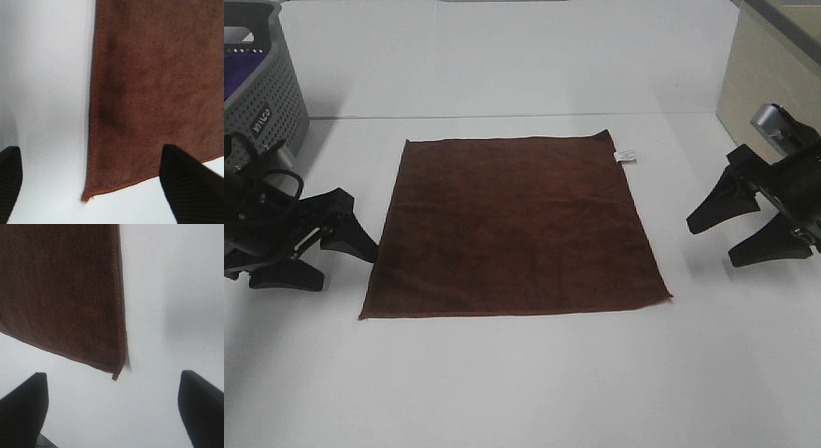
Question: In which lateral direction, left or right, does the towel at pixel x=166, y=84 sit relative to the gripper? Answer in a sentence.
Answer: To line up with the towel at pixel x=166, y=84, the gripper must shift right.

Question: How far forward of the tool tip is the towel at pixel x=166, y=84, along the tool axis? Answer in a sentence.
Answer: Looking down the gripper's axis, the fingertips are behind the towel at pixel x=166, y=84 by 7.7 centimeters.

